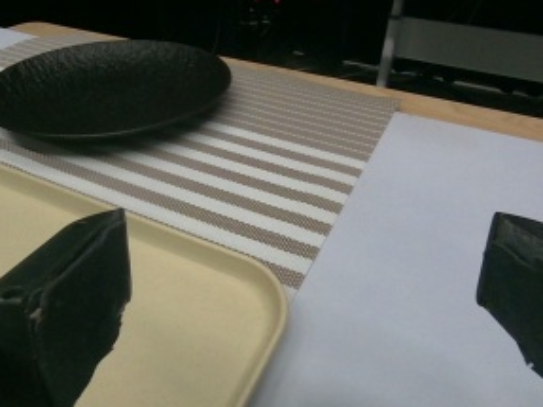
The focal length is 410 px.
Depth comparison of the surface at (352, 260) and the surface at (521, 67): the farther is the surface at (521, 67).
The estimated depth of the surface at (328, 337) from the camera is 7 in.
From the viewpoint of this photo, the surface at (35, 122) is 12 in away.
